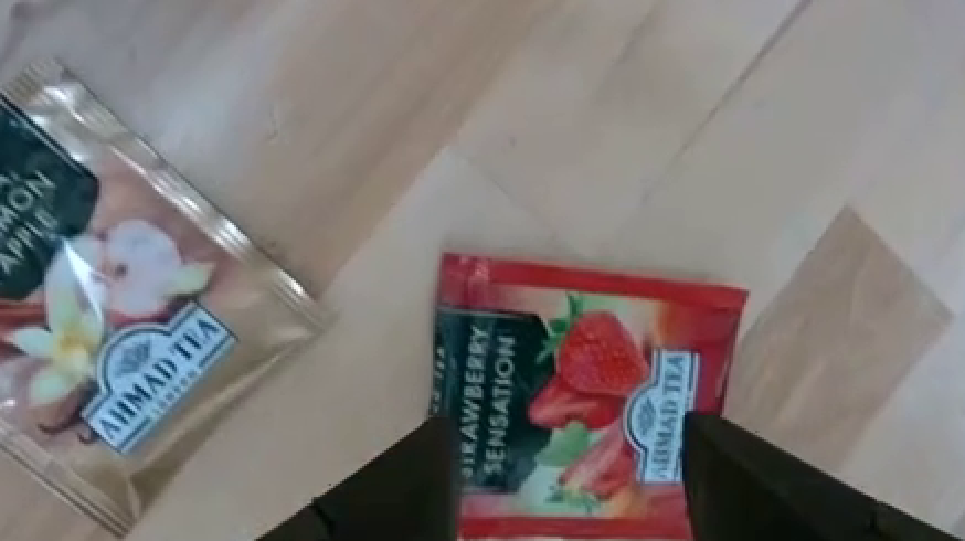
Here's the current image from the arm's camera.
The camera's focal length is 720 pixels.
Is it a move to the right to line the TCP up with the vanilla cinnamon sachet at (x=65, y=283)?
no

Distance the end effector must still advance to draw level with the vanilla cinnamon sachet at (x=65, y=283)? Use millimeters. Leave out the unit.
38

